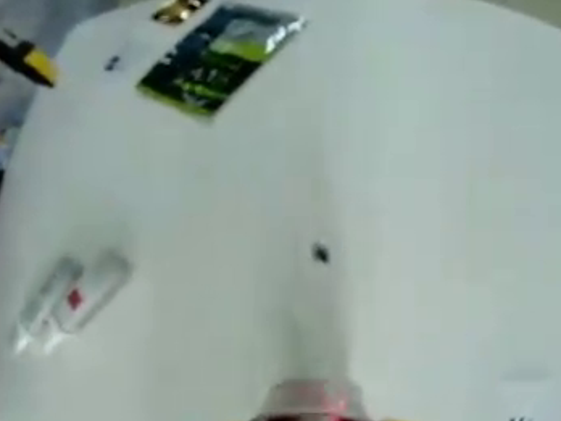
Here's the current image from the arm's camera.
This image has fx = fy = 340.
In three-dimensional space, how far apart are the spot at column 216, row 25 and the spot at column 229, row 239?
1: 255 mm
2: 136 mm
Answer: 1
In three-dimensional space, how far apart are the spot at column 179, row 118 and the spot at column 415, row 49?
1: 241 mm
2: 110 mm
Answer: 1
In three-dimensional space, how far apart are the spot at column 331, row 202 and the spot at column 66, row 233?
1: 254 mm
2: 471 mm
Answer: 1
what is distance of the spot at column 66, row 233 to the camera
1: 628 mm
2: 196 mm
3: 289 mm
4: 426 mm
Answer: 3
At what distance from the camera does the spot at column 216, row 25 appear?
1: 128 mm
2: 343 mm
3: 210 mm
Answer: 2
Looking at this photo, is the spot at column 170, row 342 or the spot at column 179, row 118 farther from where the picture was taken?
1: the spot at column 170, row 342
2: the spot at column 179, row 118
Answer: 2
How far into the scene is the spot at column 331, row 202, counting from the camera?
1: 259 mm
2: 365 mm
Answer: 1
